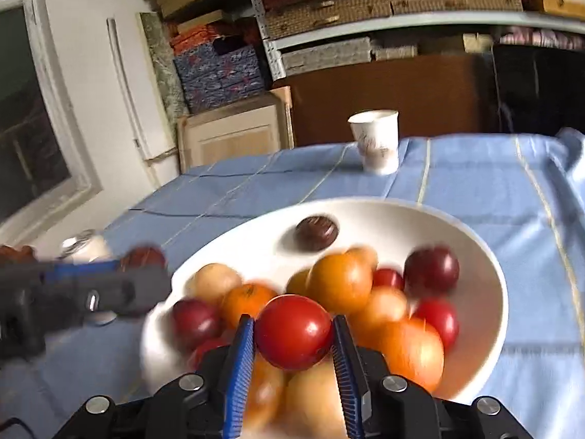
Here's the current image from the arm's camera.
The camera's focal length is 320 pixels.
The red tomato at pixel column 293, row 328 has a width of 3 centimetres.
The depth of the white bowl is 31 centimetres.
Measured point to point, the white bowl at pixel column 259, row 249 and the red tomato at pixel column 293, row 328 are 21 centimetres apart.
